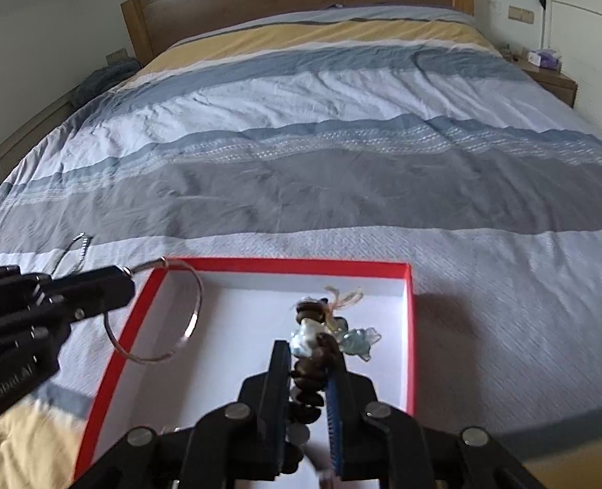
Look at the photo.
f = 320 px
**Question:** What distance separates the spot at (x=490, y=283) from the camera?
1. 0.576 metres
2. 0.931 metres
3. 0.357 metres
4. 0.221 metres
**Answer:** 4

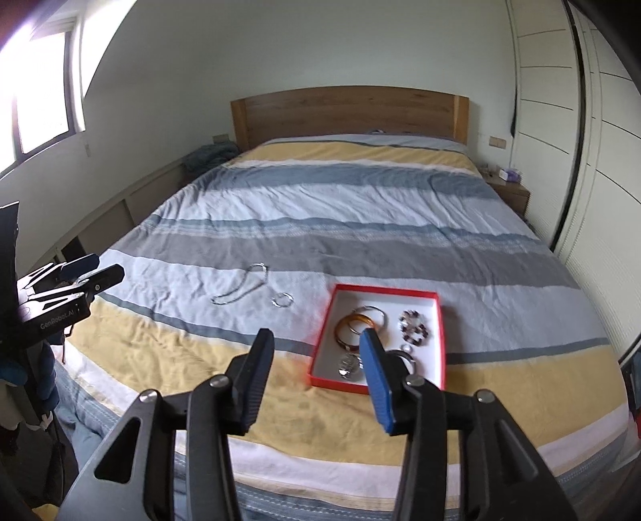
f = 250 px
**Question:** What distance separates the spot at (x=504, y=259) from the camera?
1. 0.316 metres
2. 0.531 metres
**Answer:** 2

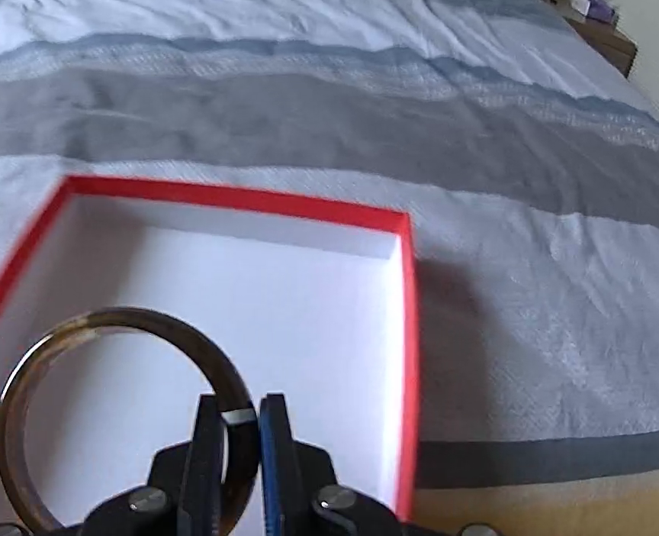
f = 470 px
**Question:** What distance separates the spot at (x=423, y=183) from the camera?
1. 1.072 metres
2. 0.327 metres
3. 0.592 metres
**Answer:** 2

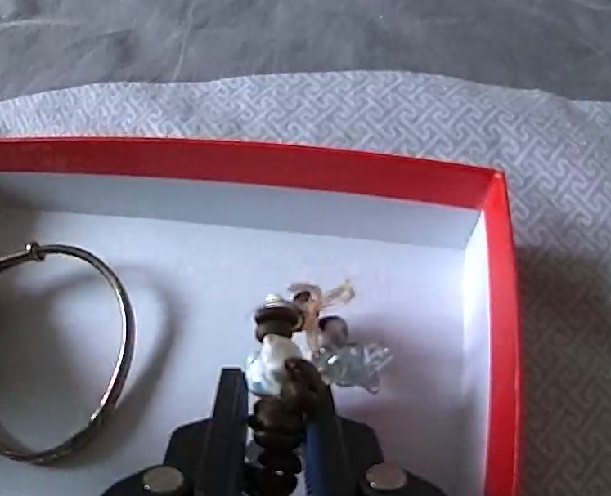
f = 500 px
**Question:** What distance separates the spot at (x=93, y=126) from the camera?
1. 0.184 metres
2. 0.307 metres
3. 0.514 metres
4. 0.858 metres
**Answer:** 1

